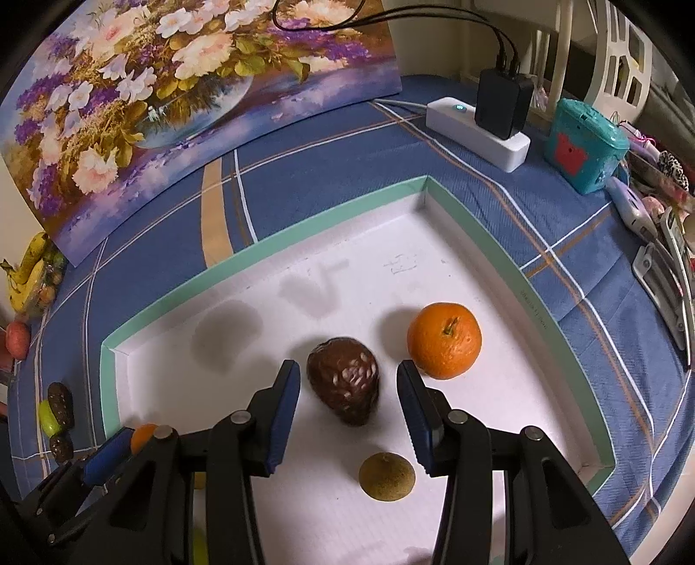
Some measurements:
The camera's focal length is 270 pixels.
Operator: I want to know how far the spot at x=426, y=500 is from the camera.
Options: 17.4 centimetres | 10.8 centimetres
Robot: 10.8 centimetres
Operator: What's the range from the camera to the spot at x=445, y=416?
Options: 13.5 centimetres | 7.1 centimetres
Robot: 7.1 centimetres
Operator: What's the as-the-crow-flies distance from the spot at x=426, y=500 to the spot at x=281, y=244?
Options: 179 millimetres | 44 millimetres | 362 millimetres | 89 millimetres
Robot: 179 millimetres
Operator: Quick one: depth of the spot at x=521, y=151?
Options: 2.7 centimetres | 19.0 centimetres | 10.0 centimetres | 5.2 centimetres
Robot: 19.0 centimetres
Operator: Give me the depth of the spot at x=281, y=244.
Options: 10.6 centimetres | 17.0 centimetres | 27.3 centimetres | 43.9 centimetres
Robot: 17.0 centimetres
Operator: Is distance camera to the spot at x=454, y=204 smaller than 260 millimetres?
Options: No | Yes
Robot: Yes
